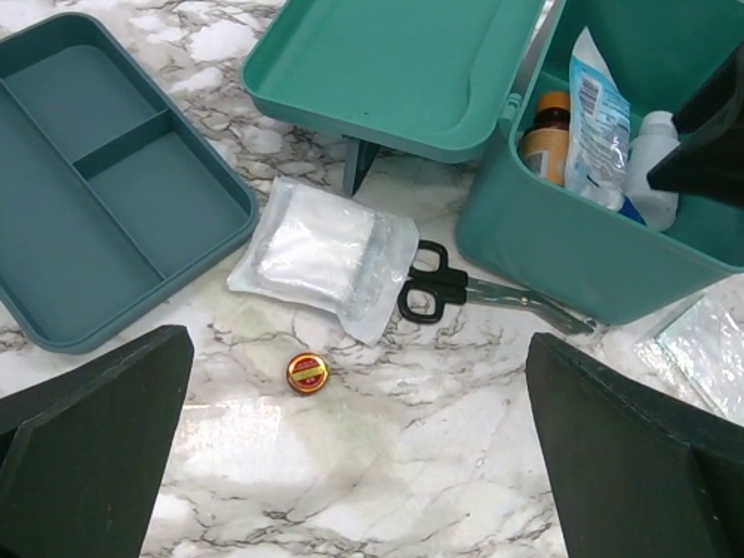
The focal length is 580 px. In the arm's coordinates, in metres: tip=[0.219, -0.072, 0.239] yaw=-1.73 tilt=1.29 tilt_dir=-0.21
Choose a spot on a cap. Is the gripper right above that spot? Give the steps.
Cap: pixel (306, 370)
Spot straight below the gripper: (300, 452)
Offset right in the image ~ 0.000 m
Offset up in the image ~ 0.050 m
Image right, in the arm's axes = (cos(yaw), sin(yaw)) = (cos(-1.73), sin(-1.73)) = (-0.159, -0.987)
Image up, in the arm's axes = (-sin(yaw), cos(yaw)) = (0.987, -0.159)
Move = offset right * image right + offset up * image up = 0.000 * (-0.159, -0.987) + 0.050 * (0.987, -0.159) = (0.049, -0.008) m
New position = tip + move = (0.219, -0.072) + (0.049, -0.008) = (0.268, -0.080) m
Length of the move = sqrt(0.049**2 + (-0.008)**2) = 0.050 m
Lined up (within 0.02 m)? 0.050 >= 0.02, so no
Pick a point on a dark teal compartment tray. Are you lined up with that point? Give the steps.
Dark teal compartment tray: pixel (88, 201)
Spot straight below the gripper: (300, 452)
Offset right in the image ~ -0.151 m
Offset up in the image ~ 0.158 m
Image right, in the arm's axes = (cos(yaw), sin(yaw)) = (cos(-1.73), sin(-1.73)) = (-0.159, -0.987)
Image up, in the arm's axes = (-sin(yaw), cos(yaw)) = (0.987, -0.159)
Move = offset right * image right + offset up * image up = -0.151 * (-0.159, -0.987) + 0.158 * (0.987, -0.159) = (0.180, 0.124) m
New position = tip + move = (0.219, -0.072) + (0.180, 0.124) = (0.399, 0.052) m
Length of the move = sqrt(0.180**2 + 0.124**2) = 0.219 m
Lined up (within 0.02 m)? 0.219 >= 0.02, so no
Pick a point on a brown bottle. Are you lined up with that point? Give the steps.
Brown bottle: pixel (543, 149)
Spot straight below the gripper: (300, 452)
Offset right in the image ~ 0.153 m
Offset up in the image ~ 0.199 m
Image right, in the arm's axes = (cos(yaw), sin(yaw)) = (cos(-1.73), sin(-1.73)) = (-0.159, -0.987)
Image up, in the arm's axes = (-sin(yaw), cos(yaw)) = (0.987, -0.159)
Move = offset right * image right + offset up * image up = 0.153 * (-0.159, -0.987) + 0.199 * (0.987, -0.159) = (0.172, -0.183) m
New position = tip + move = (0.219, -0.072) + (0.172, -0.183) = (0.391, -0.255) m
Length of the move = sqrt(0.172**2 + (-0.183)**2) = 0.251 m
Lined up (within 0.02 m)? 0.251 >= 0.02, so no
